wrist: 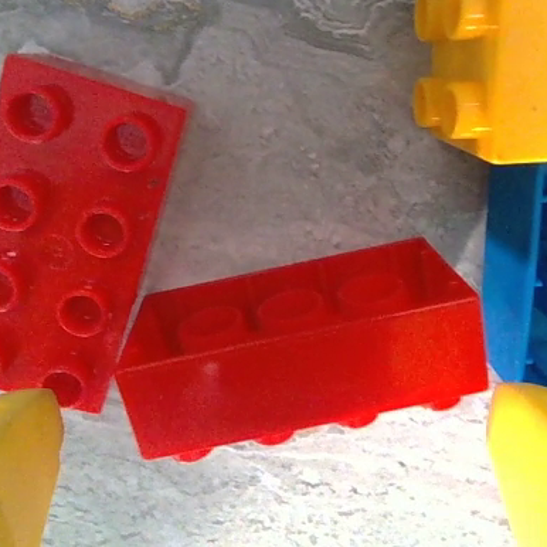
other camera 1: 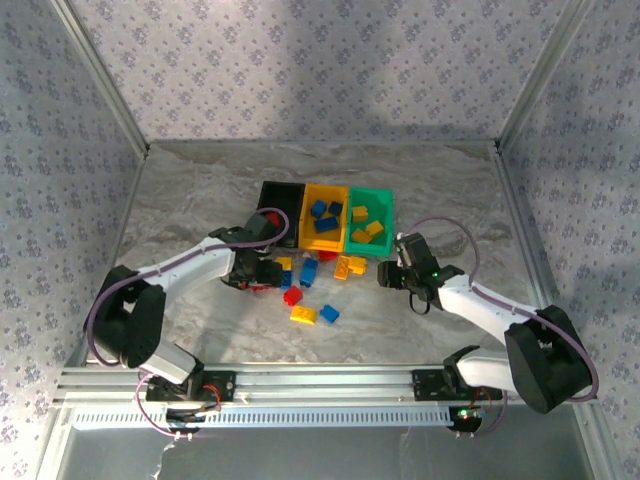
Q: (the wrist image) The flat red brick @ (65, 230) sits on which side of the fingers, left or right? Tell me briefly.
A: Left, that's it.
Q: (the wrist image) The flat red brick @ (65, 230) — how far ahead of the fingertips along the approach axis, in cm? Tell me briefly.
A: 1.9 centimetres along the approach axis.
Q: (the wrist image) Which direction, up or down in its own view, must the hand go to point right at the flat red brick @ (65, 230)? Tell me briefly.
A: I'd say up.
